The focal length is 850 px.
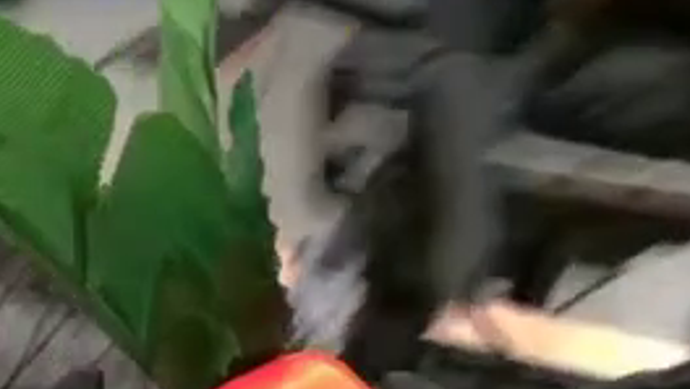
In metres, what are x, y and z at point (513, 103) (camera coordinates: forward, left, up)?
(0.262, -0.046, 0.025)

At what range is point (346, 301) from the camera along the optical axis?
65.9cm

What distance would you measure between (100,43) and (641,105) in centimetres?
442.2

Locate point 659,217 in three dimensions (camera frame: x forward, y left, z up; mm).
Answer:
(257, -84, -7)

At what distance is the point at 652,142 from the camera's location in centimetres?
25.4

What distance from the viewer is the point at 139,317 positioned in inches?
3.97

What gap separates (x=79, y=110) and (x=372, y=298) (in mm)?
522

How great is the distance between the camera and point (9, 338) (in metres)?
0.543

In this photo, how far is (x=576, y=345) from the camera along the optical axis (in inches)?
27.78

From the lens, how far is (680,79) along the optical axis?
0.254 m

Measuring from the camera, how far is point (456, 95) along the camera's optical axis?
248 mm

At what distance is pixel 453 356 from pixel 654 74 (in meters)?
0.407

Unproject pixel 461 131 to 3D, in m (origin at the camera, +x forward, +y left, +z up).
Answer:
(0.242, -0.030, 0.016)

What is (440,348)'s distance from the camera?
63.9 centimetres

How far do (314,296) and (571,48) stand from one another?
0.426 meters

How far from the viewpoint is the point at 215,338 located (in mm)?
105
